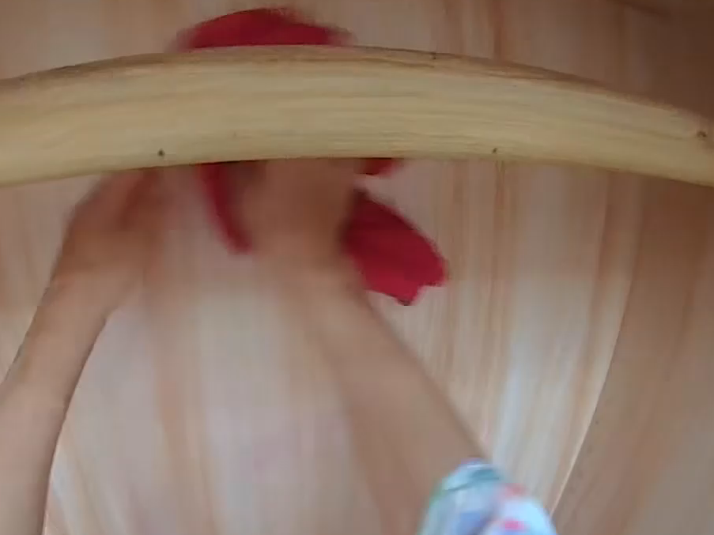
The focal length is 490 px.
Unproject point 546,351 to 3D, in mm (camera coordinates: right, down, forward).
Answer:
(216, 86, 513)

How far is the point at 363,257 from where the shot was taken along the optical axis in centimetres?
37.9

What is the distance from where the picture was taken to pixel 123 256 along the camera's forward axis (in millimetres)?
263

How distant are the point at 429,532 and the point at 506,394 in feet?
1.069

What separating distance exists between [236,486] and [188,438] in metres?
0.085

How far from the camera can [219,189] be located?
342 millimetres

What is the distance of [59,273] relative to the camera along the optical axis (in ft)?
0.822

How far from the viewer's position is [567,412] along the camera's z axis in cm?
55.7

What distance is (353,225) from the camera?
37.9 centimetres

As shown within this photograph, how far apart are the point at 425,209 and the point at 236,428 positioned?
274 millimetres

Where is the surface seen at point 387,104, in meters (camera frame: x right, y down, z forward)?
(0.010, -0.046, 0.133)

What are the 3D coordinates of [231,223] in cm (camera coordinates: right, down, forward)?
(-9.1, -3.4, 34.9)

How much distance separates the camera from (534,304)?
0.489 m

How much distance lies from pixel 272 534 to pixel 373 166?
0.432 metres

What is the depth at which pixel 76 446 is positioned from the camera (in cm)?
40.6

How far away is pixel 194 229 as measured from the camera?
1.205ft
